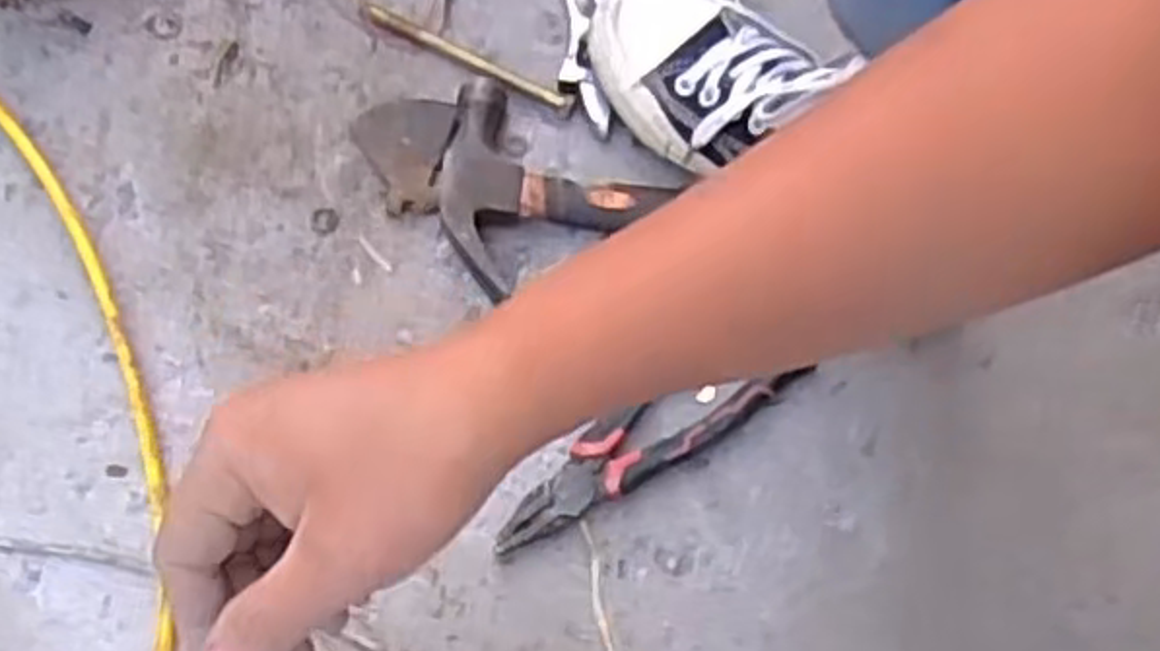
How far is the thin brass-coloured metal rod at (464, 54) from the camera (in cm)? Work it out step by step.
Endpoints: (361, 10), (574, 107)
Actual span ≈ 14.0 cm
Apparent span = √((574 - 361)² + (107 - 10)²) = 234 px
Focal length ≈ 1200 px
Depth = focal length × actual span / apparent span = 1200 × 14.0 / 234 = 71.8 cm
